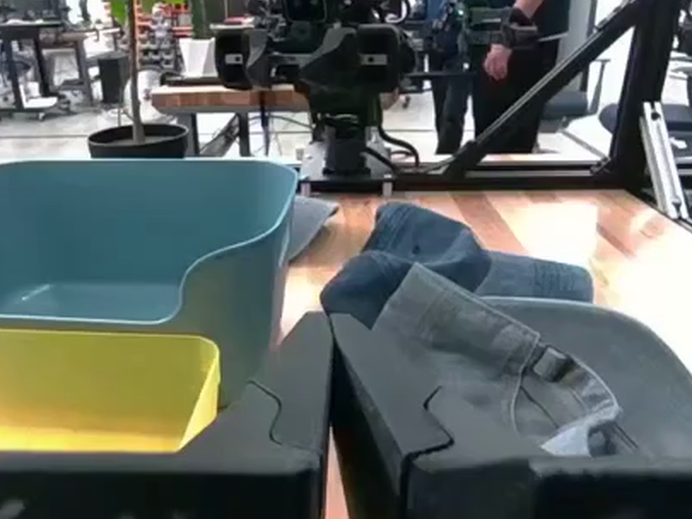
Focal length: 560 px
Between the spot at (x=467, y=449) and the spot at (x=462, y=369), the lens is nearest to the spot at (x=467, y=449).
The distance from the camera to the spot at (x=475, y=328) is 14.8 in.
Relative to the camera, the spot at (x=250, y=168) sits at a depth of 18.2 in.
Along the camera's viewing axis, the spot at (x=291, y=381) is 2.9 in out.
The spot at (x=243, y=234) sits 19.0 in from the camera.
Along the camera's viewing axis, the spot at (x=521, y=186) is 30.7 in out.
